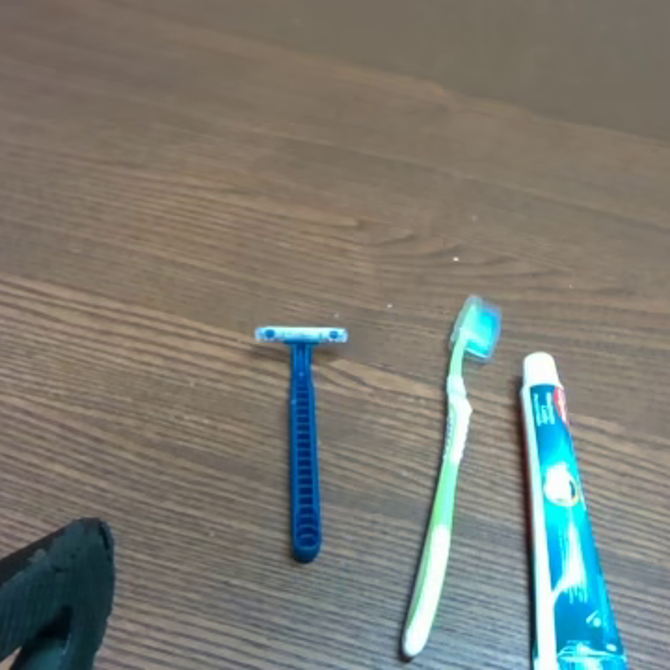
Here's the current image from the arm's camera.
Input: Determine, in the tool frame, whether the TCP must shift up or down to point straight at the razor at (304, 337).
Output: down
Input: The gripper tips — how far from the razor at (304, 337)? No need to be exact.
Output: 21 cm
